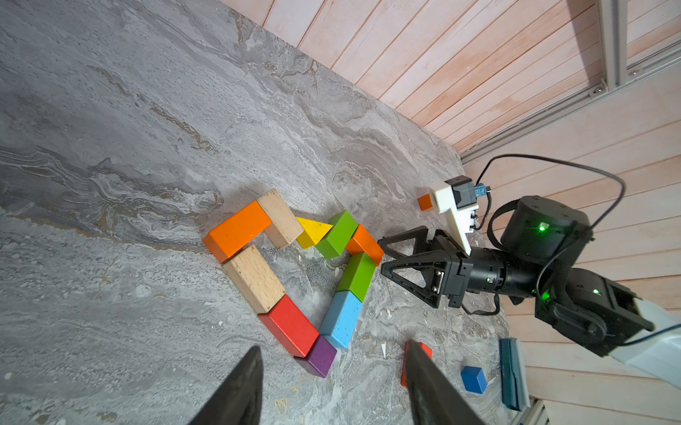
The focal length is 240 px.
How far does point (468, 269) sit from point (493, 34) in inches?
17.90

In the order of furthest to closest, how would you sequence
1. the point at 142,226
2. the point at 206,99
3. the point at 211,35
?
the point at 211,35 > the point at 206,99 > the point at 142,226

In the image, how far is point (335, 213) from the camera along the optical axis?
0.364 m

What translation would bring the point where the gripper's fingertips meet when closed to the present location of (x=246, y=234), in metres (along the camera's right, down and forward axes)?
(-0.088, -0.034, 0.143)

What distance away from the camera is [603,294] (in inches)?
10.39

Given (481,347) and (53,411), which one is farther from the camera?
(481,347)

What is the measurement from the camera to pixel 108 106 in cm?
22.1

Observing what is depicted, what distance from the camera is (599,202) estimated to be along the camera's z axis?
0.605 meters

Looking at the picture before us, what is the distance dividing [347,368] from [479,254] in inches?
8.35

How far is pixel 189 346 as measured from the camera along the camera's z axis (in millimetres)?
207

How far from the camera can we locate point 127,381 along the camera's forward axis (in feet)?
0.586

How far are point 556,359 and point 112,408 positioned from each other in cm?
92.0

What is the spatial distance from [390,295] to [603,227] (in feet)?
2.070

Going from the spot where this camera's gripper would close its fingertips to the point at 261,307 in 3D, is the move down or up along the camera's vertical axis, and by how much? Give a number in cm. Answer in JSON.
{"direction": "down", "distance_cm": 3.3}

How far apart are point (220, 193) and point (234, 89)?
0.143 m

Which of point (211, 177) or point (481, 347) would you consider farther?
point (481, 347)

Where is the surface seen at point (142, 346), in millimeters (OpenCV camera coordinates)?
(-153, 97, 189)

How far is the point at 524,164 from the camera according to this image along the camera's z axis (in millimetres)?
725

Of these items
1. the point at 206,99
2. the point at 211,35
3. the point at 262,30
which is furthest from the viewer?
the point at 262,30

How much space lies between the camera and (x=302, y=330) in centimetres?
24.9

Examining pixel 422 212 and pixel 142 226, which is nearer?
pixel 142 226

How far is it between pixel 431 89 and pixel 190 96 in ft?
1.661

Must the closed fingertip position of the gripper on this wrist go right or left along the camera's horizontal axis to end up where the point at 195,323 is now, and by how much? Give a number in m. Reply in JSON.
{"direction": "left", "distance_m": 0.125}

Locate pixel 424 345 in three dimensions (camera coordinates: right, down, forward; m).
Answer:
(0.141, 0.190, 0.374)

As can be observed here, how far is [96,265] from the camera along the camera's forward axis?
0.610 ft

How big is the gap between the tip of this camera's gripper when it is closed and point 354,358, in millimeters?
248

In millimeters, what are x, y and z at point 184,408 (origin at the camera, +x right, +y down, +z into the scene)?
(-122, 146, 194)
